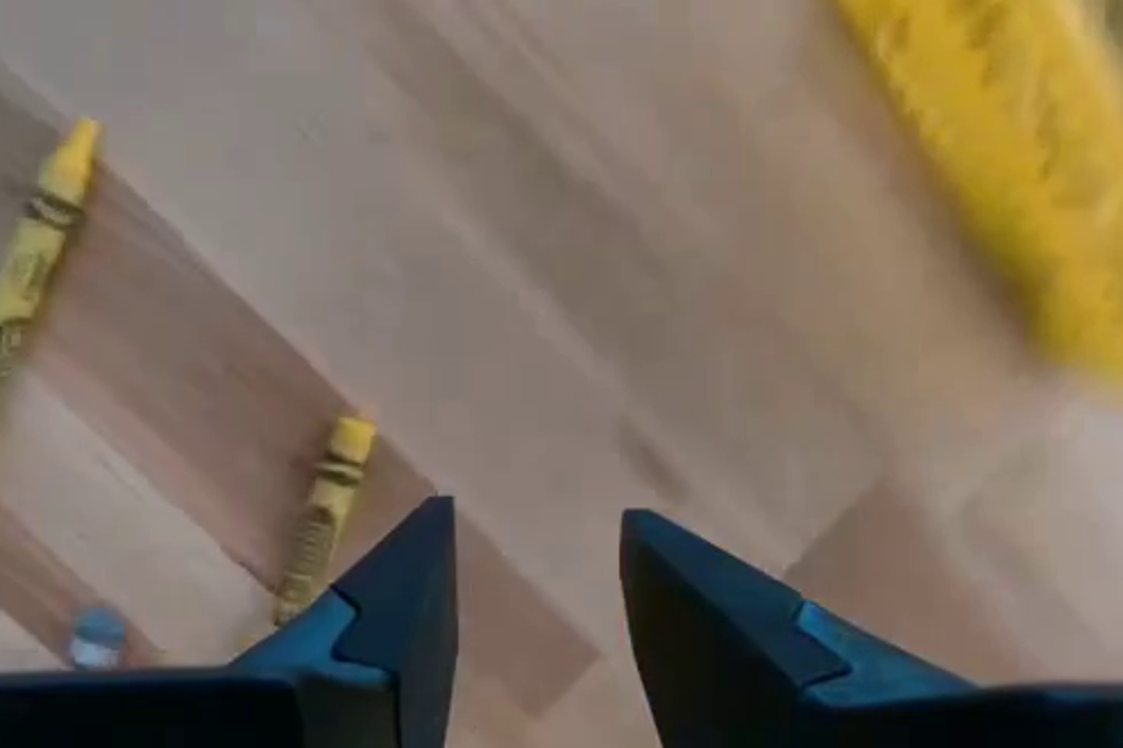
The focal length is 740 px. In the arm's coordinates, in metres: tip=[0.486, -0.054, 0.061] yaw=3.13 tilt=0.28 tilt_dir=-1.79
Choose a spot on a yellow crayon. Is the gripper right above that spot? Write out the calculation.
Yellow crayon: pixel (53, 207)
Spot straight below the gripper: (517, 466)
Offset right in the image: about -0.100 m
Offset up in the image: about 0.057 m
Image right, in the arm's axes = (cos(yaw), sin(yaw)) = (cos(3.13), sin(3.13)) = (-1.000, 0.012)
Image up, in the arm's axes = (-sin(yaw), cos(yaw)) = (-0.012, -1.000)
Move = offset right * image right + offset up * image up = -0.100 * (-1.000, 0.012) + 0.057 * (-0.012, -1.000) = (0.099, -0.058) m
Target = tip + move = (0.486, -0.054) + (0.099, -0.058) = (0.585, -0.112) m
Distance to move = sqrt(0.099^2 + (-0.058)^2) = 0.115 m
Lined up (within 0.02 m)? 0.115 >= 0.02, so no
